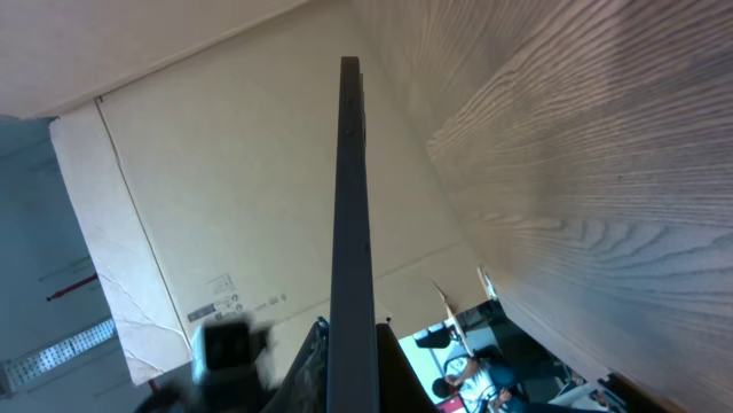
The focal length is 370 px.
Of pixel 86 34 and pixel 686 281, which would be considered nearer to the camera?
pixel 686 281

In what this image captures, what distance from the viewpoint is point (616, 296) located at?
0.344 m

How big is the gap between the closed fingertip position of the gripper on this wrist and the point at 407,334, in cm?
80.2

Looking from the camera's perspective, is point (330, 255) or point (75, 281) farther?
point (75, 281)

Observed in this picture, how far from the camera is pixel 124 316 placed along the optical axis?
0.876 m

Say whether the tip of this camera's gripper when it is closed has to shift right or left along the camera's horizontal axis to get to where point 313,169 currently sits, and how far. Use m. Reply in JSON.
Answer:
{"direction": "left", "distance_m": 0.115}

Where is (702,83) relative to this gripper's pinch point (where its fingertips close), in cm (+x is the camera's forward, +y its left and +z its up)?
(8.5, -16.6, 9.4)

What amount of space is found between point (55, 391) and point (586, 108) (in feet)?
12.510

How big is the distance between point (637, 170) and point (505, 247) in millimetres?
370

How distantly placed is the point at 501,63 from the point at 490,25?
3.5 cm

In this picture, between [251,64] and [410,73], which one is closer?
[410,73]

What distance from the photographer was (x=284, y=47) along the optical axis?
2.860 ft

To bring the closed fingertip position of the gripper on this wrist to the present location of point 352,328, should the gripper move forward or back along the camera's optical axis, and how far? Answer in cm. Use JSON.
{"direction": "back", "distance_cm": 2.6}

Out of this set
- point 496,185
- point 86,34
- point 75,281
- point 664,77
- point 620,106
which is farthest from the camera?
point 75,281

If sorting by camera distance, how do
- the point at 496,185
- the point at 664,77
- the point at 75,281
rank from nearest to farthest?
the point at 664,77, the point at 496,185, the point at 75,281

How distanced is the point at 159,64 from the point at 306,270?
574 millimetres

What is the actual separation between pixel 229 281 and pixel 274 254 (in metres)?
0.125

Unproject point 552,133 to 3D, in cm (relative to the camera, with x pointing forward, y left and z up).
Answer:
(32.2, -16.5, 6.2)

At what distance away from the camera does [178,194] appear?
0.878 m

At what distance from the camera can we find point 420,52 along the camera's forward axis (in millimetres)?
557

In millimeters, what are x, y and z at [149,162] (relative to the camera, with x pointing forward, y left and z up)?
(883, 511, 101)

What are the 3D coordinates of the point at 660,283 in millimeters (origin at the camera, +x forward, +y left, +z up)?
(278, -225, -60)

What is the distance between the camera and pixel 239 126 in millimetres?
873

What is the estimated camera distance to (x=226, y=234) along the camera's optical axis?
0.870 metres

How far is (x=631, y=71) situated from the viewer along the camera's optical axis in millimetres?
215

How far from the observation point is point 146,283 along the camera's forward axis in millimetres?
876

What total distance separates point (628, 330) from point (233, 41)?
92.1cm
